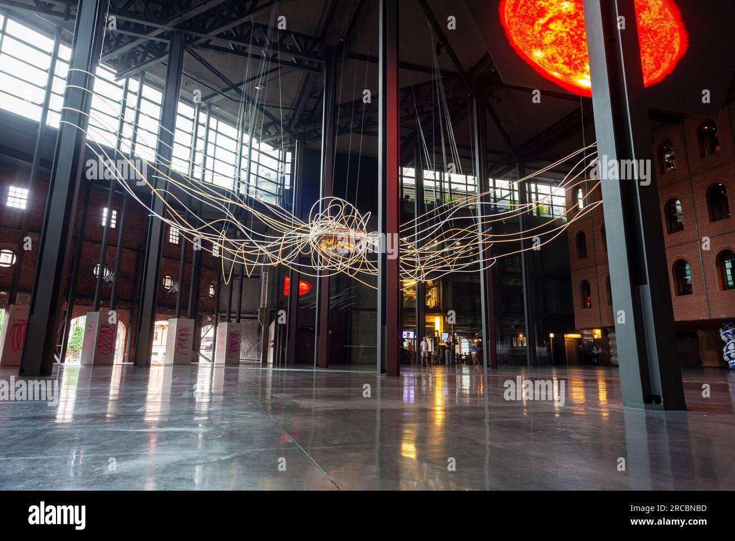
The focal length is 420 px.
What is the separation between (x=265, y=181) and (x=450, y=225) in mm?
10608

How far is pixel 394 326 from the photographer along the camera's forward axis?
970cm

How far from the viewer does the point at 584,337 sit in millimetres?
27391

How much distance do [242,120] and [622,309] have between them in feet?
68.5

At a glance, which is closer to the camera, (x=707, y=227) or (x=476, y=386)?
(x=476, y=386)

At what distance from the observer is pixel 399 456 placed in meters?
1.81

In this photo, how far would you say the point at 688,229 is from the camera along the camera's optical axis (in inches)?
765

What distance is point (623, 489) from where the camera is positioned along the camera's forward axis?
1360mm

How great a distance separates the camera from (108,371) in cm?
928

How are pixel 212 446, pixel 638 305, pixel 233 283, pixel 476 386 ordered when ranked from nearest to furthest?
pixel 212 446, pixel 638 305, pixel 476 386, pixel 233 283

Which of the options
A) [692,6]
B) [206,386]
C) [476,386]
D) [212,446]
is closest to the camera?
[212,446]

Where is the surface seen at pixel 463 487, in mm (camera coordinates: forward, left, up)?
(1359, -314, -707)

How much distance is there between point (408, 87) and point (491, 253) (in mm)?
9393

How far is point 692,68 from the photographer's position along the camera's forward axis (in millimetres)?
8711

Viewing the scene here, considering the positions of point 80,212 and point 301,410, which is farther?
point 80,212

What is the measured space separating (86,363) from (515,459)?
44.8 feet

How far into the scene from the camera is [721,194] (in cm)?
1870

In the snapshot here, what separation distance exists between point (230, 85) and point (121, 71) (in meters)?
4.40

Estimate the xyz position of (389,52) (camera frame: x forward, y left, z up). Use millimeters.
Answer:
(10906, -570, 5689)

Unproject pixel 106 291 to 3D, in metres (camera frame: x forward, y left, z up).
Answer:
(19.52, 12.22, -0.97)

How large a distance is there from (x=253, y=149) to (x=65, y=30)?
8.97m

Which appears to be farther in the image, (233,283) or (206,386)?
(233,283)

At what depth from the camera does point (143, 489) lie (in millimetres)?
1268
